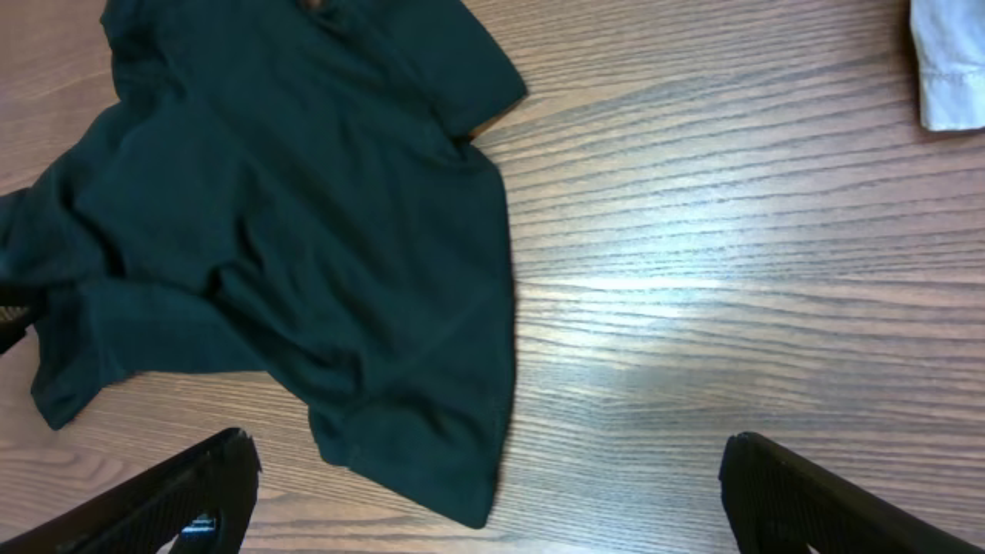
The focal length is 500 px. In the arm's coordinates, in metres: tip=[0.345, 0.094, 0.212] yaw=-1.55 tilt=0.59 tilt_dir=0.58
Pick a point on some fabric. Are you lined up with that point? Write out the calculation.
Fabric: at (262, 231)
Spot straight below the gripper: (611, 355)
Error right in the image ≈ -0.265 m
Error up in the image ≈ 0.085 m
Image right, in the arm's axes = (cos(yaw), sin(yaw)) = (cos(-1.55), sin(-1.55)) = (0.021, -1.000)
Image up, in the arm's axes = (-sin(yaw), cos(yaw)) = (1.000, 0.021)
Move = error right × image right + error up × image up = -0.265 × (0.021, -1.000) + 0.085 × (1.000, 0.021) = (0.079, 0.267) m
Goal = tip + move = (0.345, 0.094) + (0.079, 0.267) = (0.424, 0.361) m
Distance to move = √(0.079² + 0.267²) = 0.278 m
Lined up (within 0.02 m)? 0.278 ≥ 0.02, so no
